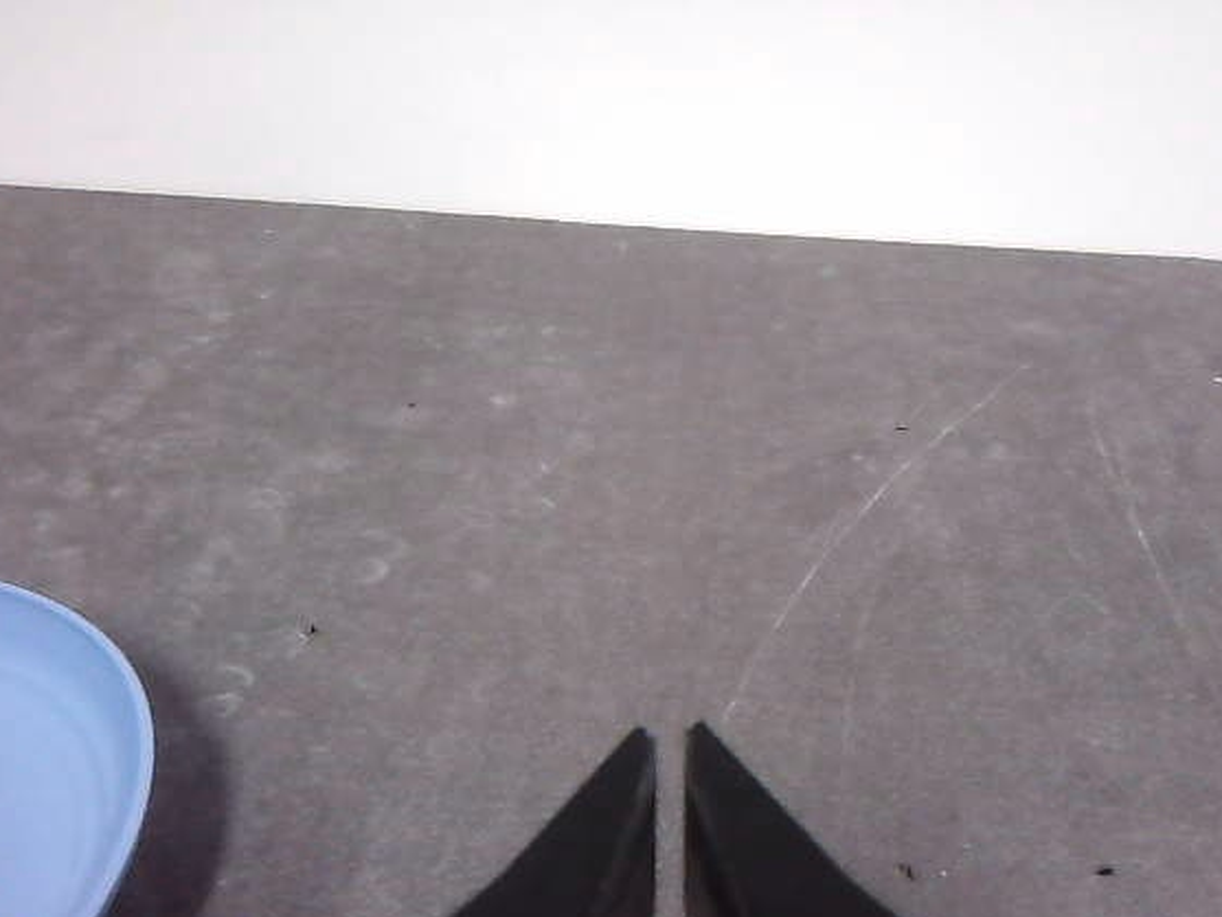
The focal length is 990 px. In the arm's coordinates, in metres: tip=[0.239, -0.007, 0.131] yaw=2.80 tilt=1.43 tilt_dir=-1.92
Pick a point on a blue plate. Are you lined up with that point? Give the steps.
Blue plate: at (49, 714)
Going straight down, the gripper lands: below the picture
Gap right in the picture ≈ -0.163 m
Gap up in the picture ≈ 0.113 m
Picture right, in the arm's axes = (cos(yaw), sin(yaw)) = (cos(2.80), sin(2.80)) = (-0.942, 0.335)
Picture up, in the arm's axes = (-sin(yaw), cos(yaw)) = (-0.335, -0.942)
Move = gap right × picture right + gap up × picture up = -0.163 × (-0.942, 0.335) + 0.113 × (-0.335, -0.942) = (0.116, -0.161) m
New position = tip + move = (0.239, -0.007) + (0.116, -0.161) = (0.355, -0.168) m
Distance to move = √(0.116² + (-0.161)²) = 0.198 m
Lined up (within 0.02 m)? 0.198 ≥ 0.02, so no
